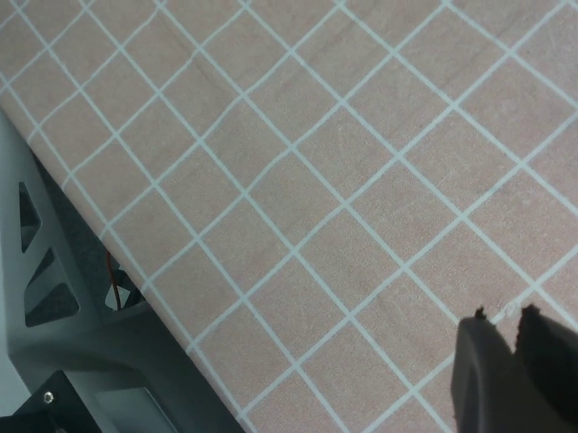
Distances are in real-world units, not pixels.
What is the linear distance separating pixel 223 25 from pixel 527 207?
0.715 feet

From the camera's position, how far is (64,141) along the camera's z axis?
0.378 m

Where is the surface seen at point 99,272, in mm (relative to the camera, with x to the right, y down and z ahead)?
(-186, 55, 537)

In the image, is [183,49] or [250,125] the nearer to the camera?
[250,125]

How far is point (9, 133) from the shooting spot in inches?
16.97

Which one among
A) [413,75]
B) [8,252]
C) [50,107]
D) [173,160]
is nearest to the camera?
[413,75]

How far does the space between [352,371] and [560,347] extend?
0.659 ft

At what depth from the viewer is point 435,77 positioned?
307 millimetres

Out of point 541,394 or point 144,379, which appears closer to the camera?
point 541,394

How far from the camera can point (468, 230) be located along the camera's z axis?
28.4 cm

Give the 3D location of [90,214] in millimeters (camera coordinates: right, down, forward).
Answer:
(-129, -1, 357)

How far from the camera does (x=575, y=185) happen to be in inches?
10.76

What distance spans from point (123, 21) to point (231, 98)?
10.9 cm

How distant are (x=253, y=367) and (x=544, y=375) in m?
0.226

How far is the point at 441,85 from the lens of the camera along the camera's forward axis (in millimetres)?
305

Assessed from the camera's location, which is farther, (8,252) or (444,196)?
(8,252)

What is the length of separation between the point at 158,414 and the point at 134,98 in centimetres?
30.7

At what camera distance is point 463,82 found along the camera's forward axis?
302 millimetres

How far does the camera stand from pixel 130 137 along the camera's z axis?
1.186ft

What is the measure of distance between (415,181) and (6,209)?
1.086 ft

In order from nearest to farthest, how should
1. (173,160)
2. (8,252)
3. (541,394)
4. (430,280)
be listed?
(541,394) < (430,280) < (173,160) < (8,252)

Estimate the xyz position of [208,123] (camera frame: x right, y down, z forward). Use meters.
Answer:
(-0.051, -0.059, 0.346)

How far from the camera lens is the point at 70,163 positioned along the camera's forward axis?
371 millimetres
